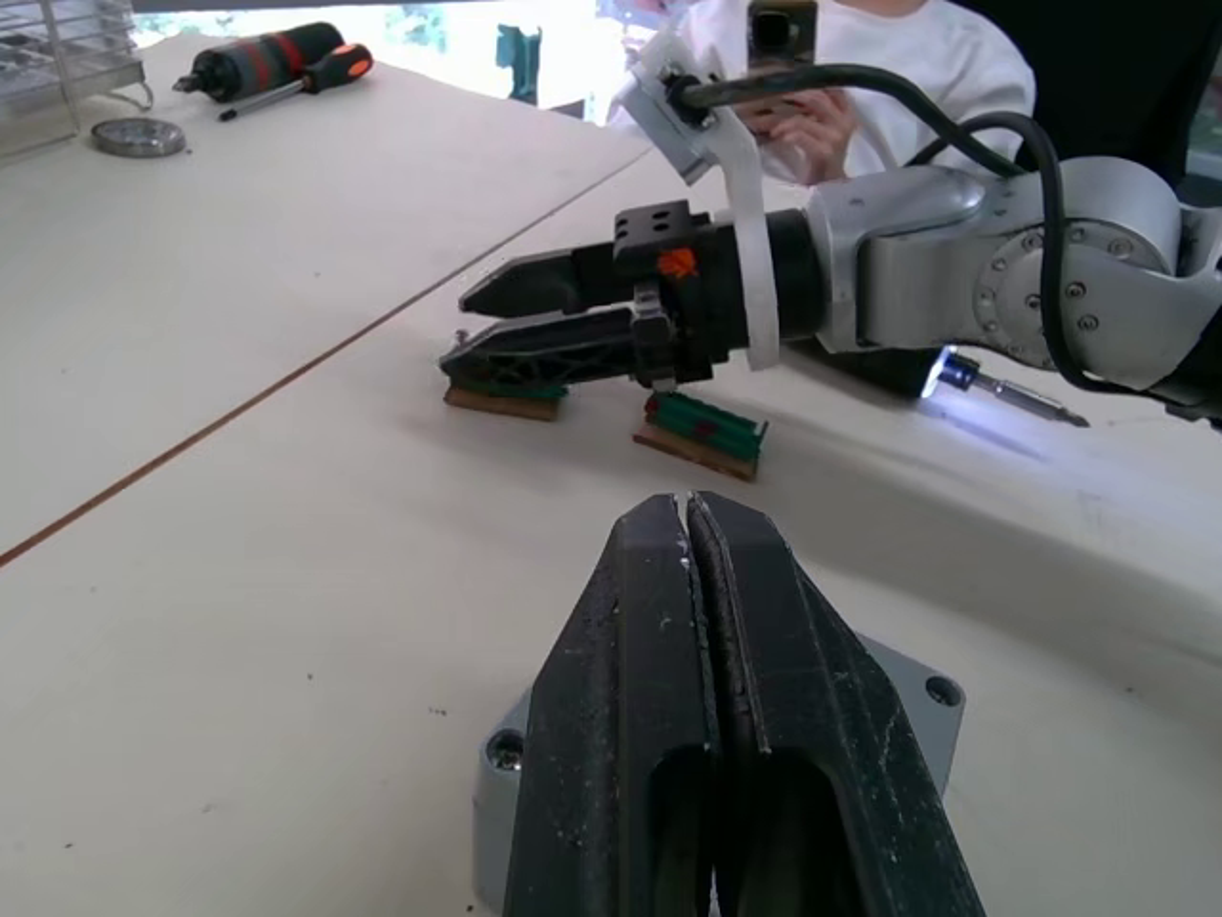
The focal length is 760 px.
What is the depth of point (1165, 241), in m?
0.225
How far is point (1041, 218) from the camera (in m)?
0.232
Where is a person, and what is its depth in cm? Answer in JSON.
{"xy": [936, 62], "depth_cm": 85.5}
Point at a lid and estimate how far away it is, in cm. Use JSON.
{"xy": [925, 713], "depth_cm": 14.4}
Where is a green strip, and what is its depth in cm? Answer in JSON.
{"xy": [703, 428], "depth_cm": 29.5}
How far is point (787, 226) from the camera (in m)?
0.263
